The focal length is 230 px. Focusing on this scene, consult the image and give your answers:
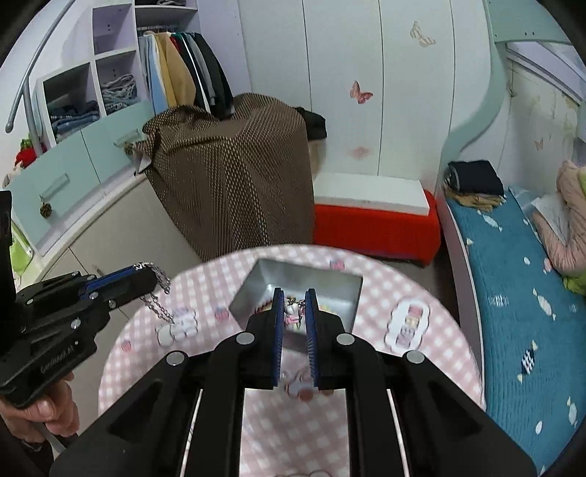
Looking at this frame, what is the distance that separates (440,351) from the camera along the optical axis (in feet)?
0.74

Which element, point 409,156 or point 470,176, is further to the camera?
point 409,156

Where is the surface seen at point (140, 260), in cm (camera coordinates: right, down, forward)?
(-61.3, 8.9, 76.1)

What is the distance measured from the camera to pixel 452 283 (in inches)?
40.90

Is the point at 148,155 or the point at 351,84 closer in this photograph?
the point at 148,155

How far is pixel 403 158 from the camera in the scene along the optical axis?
3.728ft

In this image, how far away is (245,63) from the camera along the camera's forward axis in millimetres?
978

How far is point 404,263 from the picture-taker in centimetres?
121.9

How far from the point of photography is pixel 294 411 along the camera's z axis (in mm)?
206

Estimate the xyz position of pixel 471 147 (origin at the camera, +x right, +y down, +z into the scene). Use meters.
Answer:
(0.997, -0.508, 0.904)

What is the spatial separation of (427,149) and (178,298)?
1.33 m

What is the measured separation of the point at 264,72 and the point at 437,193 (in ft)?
4.01

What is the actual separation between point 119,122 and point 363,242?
1.30 metres

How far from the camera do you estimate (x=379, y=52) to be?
795mm

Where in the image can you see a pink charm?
(291, 312)

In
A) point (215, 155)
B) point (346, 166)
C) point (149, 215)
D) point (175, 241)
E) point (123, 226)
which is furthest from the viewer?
point (346, 166)

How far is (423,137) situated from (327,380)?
1.33m

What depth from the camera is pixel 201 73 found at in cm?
85.9
